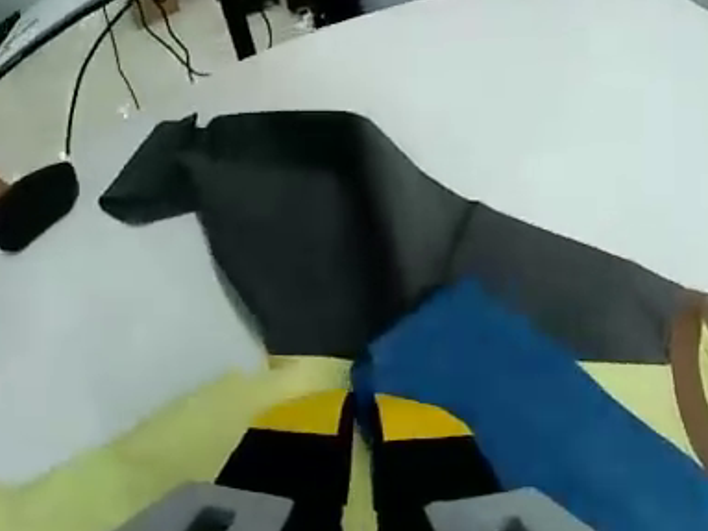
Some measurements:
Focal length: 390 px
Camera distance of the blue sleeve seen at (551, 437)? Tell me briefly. About 13.2 cm from the camera.
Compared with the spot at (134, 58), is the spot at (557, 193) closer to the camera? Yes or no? yes
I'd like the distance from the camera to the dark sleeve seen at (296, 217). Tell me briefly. Roughly 21.1 cm from the viewpoint.
